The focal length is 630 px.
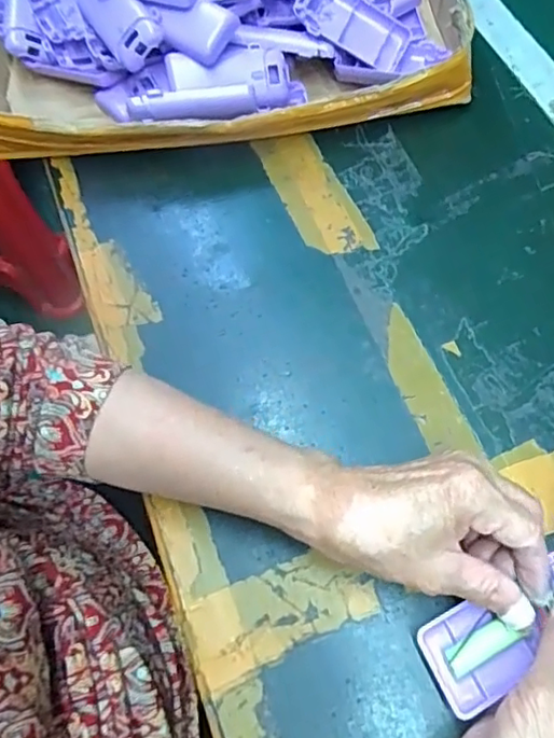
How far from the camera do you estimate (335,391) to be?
418 mm

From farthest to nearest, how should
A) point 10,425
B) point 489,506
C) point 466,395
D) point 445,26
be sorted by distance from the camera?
point 445,26, point 466,395, point 10,425, point 489,506

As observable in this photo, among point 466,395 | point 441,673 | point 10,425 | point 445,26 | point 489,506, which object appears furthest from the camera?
point 445,26

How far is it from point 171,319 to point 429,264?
190mm

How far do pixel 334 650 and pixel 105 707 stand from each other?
0.408 ft

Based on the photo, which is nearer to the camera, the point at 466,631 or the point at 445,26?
the point at 466,631

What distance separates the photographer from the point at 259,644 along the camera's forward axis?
0.365m

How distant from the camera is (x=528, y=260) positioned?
0.444 meters

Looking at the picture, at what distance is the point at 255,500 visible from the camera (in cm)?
33.5

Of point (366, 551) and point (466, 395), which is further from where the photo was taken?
point (466, 395)

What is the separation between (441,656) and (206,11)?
460mm

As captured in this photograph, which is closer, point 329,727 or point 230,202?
point 329,727

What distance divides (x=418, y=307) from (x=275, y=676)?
24.3 centimetres

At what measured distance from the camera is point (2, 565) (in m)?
0.310

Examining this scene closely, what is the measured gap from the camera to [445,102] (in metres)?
0.492

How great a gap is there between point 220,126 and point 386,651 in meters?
0.369

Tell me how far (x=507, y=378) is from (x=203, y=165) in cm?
29.5

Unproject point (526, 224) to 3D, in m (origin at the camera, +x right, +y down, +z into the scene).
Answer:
(0.194, -0.112, 0.456)

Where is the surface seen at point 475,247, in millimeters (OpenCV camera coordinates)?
(151, -93, 451)

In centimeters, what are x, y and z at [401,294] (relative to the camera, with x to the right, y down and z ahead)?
(9.2, -5.5, 44.4)

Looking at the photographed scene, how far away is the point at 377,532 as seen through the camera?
30.8 cm

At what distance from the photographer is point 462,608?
0.336m

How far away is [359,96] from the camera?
455 millimetres
